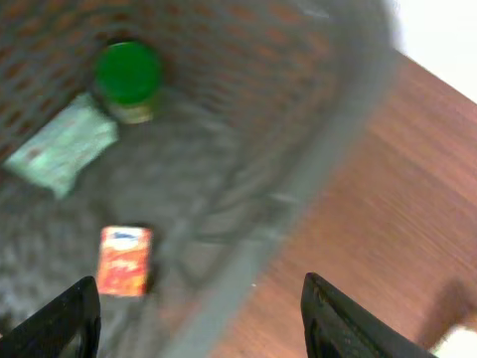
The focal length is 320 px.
[request] Is the gripper to the left of the pale green packet at <48, 162> in the image? Write 1 for yes and 0 for no.
[reply] 0
